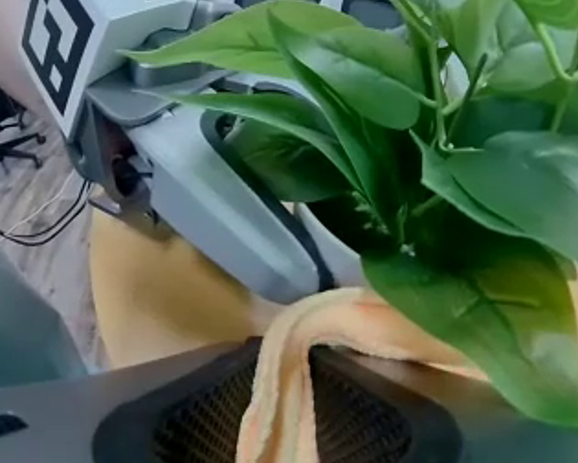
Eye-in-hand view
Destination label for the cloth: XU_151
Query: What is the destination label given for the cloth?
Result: XU_151
Query: How far apart, point to point, are the spot at (213, 305) and the spot at (72, 116), in inches?
Result: 5.3
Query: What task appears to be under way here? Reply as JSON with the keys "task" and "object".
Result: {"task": "holding or moving a cloth near a plant", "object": "light orange cloth"}
Query: Depth reading at the cloth at (283, 410), in inches?
Result: 4.0
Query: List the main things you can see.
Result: Green leafy plant, light orange cloth, grey robot arm, dark gripper fingers, cables, wooden-look floor
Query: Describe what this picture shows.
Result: A gripper with dark textured pads is at a light orange cloth beside a green leafy plant, with a grey robot arm bearing a black and white marker behind them.
